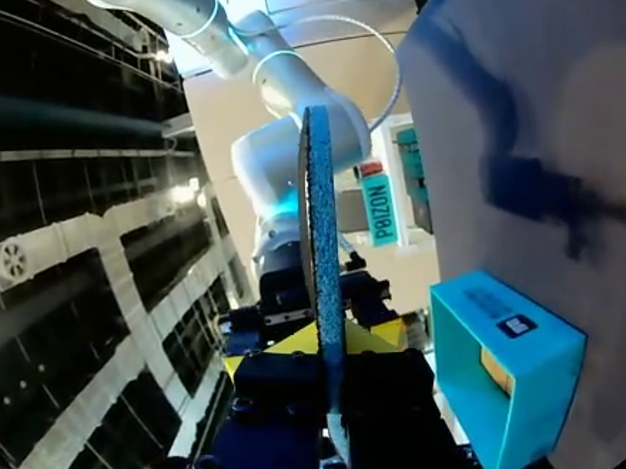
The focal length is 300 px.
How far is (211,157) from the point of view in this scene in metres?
2.05

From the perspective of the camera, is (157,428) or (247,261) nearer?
(247,261)

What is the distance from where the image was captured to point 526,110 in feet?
1.11

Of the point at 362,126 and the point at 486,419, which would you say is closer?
the point at 362,126

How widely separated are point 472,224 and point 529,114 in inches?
13.30

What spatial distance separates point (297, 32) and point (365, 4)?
1.872ft

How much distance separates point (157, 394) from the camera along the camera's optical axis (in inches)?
181.86

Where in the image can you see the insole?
[318, 214]

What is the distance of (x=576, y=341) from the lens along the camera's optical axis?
0.933 feet

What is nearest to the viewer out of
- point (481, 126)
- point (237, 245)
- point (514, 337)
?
point (514, 337)

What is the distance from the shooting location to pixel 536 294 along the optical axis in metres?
0.41

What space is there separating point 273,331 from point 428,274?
2.52 meters

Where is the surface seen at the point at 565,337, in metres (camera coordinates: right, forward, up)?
(0.357, 0.304, -0.162)

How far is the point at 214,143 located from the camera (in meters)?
2.00

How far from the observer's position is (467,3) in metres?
0.36

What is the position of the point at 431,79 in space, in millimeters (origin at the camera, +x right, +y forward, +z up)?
(291, 634, 382)

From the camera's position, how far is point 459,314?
0.48 meters

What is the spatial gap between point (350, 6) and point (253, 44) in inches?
72.26
